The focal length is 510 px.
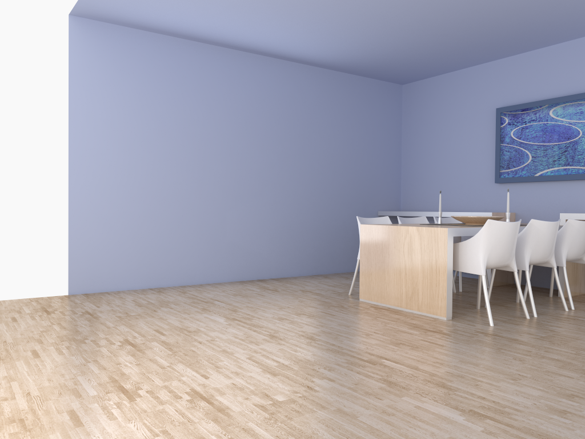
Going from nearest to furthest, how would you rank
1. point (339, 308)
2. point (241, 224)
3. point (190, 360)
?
1. point (190, 360)
2. point (339, 308)
3. point (241, 224)

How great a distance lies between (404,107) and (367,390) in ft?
18.8

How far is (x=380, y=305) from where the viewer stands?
4.53 m

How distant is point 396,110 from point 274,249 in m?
2.86

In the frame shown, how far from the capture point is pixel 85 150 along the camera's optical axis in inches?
196

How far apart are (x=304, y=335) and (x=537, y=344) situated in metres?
1.50

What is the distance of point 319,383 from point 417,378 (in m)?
0.51

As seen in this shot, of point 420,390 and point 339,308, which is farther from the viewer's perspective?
point 339,308

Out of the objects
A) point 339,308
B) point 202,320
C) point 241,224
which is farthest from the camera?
point 241,224

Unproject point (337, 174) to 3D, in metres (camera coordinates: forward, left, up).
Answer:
(6.79, -0.61, 0.61)

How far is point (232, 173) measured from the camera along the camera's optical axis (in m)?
5.89

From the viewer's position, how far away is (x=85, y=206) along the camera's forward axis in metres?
4.99

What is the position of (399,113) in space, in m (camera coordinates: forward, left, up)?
(7.42, -1.57, 1.55)

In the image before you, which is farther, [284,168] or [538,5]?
[284,168]

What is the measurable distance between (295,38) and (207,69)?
3.42 feet

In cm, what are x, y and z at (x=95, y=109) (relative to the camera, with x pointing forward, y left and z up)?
(502, 195, 109)

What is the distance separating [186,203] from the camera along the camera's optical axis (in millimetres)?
5580

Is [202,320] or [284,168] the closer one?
[202,320]

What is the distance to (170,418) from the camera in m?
2.05

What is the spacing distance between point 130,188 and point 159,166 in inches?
15.3

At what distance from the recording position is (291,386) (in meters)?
2.44

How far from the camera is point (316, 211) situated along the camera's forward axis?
660 centimetres

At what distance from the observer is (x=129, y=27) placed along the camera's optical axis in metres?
5.18
